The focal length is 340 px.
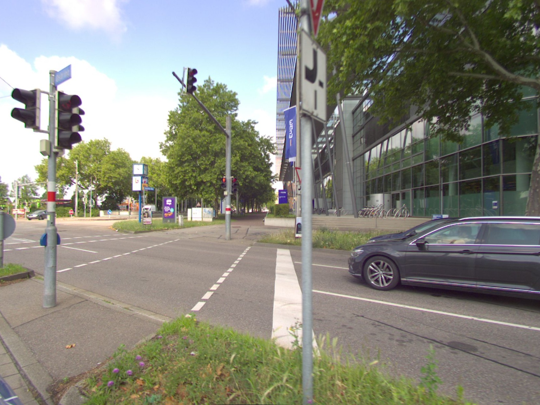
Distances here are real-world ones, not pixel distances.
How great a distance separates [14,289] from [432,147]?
3162cm

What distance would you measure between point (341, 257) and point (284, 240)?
5.41 meters

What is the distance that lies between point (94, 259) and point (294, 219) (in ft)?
59.1

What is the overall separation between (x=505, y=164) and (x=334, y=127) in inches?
1496

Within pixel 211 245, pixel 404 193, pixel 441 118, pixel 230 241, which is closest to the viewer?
pixel 441 118

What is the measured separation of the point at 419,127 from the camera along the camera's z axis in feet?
108

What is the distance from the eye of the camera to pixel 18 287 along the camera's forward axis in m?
5.36

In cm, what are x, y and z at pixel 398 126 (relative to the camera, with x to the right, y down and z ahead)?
(1405, -810, 3784)

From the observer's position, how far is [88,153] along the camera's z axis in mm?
70325

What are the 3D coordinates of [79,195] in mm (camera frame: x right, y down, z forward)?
(-40355, -1362, 69161)

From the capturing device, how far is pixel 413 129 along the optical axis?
33914 millimetres

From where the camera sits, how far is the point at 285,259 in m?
11.4

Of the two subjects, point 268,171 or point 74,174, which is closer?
point 268,171

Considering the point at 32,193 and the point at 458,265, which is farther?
the point at 32,193

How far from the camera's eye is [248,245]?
1564 cm

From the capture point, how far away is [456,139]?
66228 mm

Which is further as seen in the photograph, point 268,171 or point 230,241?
point 268,171

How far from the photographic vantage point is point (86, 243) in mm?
15920

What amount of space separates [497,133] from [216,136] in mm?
27688

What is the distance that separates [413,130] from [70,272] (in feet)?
110

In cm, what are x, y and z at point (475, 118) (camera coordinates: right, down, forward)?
(856, -341, 1458)

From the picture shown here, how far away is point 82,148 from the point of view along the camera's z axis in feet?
245

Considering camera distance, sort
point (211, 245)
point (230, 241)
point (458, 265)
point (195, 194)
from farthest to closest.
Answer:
point (195, 194) > point (230, 241) > point (211, 245) > point (458, 265)
